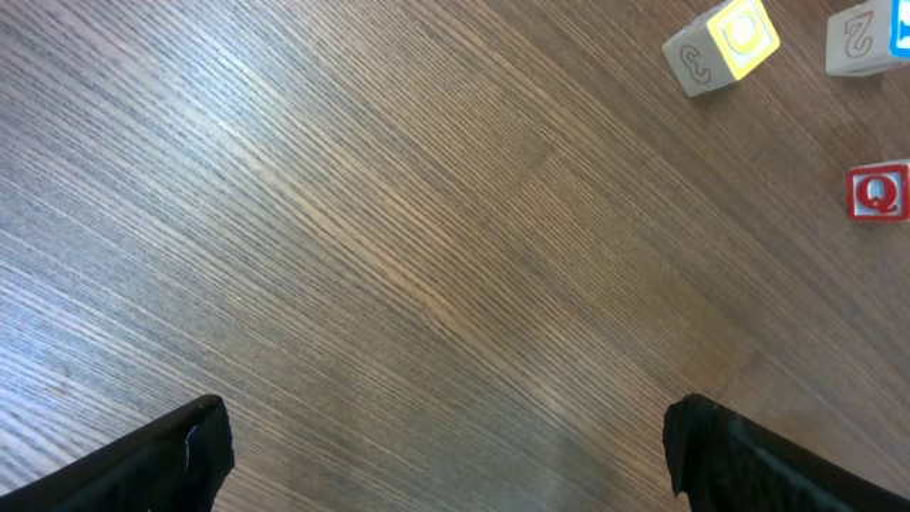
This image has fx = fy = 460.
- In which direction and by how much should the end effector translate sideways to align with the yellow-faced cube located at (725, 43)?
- right 0.119 m
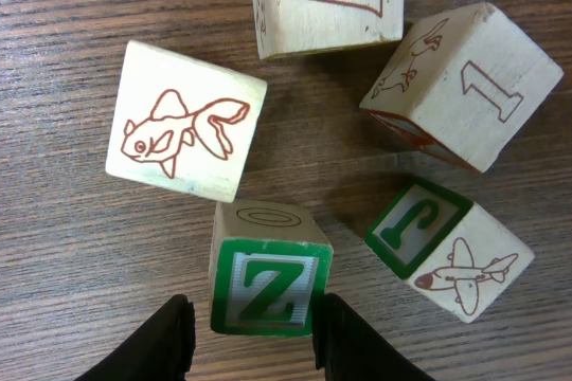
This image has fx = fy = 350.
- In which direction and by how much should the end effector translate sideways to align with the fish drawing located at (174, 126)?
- left 0.018 m
